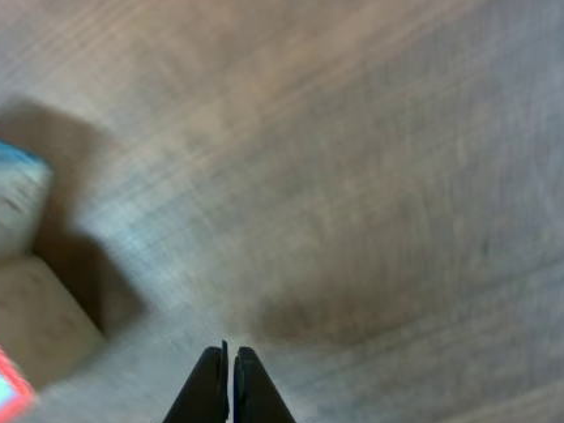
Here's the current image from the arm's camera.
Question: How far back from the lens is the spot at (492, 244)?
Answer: 101 millimeters

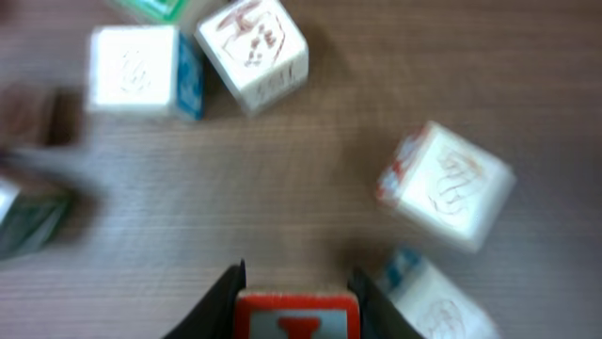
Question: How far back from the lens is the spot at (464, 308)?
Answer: 102 millimeters

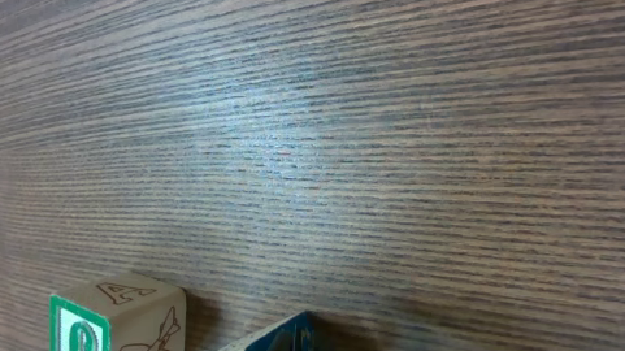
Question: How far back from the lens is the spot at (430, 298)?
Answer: 102 millimeters

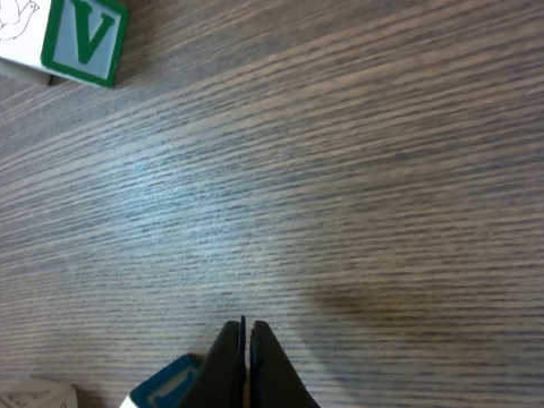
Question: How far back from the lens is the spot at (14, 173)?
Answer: 155 millimeters

